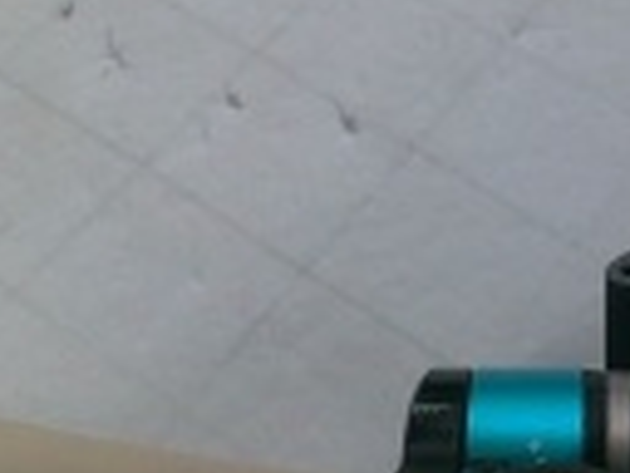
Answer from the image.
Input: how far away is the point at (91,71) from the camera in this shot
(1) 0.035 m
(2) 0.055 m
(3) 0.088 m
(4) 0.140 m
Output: 4
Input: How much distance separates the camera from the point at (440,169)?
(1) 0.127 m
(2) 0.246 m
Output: 1
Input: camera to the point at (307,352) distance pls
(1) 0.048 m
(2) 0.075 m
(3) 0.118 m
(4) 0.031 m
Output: 3
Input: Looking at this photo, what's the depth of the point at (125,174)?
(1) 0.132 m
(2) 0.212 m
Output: 1
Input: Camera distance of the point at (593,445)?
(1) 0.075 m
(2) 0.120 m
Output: 1
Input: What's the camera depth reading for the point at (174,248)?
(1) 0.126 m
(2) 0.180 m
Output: 1
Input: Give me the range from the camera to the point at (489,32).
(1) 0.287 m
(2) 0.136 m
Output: 2
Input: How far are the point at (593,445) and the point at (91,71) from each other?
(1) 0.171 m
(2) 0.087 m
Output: 2
